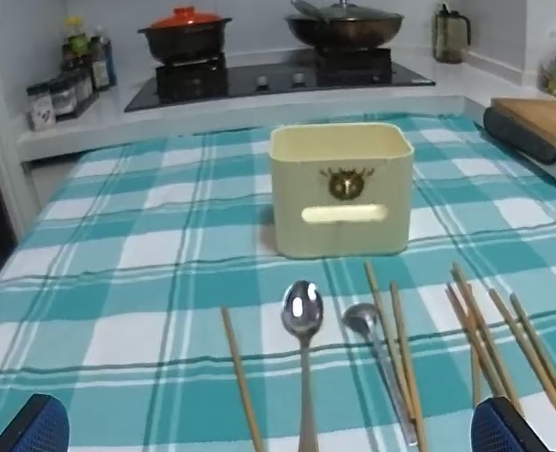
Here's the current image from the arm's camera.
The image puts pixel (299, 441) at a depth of 335 mm.
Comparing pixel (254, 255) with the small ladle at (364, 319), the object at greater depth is pixel (254, 255).
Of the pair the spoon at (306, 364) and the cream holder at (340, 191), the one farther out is the cream holder.
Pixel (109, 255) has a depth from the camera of 599 mm.
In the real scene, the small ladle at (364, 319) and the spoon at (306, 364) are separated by 81 mm, point to point.
